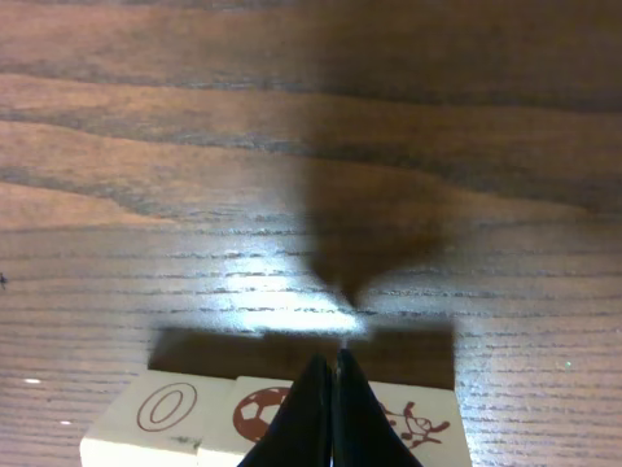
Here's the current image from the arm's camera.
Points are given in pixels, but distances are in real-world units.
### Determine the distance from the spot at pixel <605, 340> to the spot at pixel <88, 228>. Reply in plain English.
Between the spot at pixel <605, 340> and the spot at pixel <88, 228>, the distance is 14.0cm.

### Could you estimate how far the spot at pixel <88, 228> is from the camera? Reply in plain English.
Measured from the camera, the spot at pixel <88, 228> is 12.0cm away.

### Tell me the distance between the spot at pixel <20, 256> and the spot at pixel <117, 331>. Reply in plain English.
The spot at pixel <20, 256> and the spot at pixel <117, 331> are 3.6cm apart.

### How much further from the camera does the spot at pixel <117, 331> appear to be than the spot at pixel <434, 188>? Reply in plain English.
The additional distance from the camera to the spot at pixel <117, 331>, beyond the spot at pixel <434, 188>, is 2.8cm.

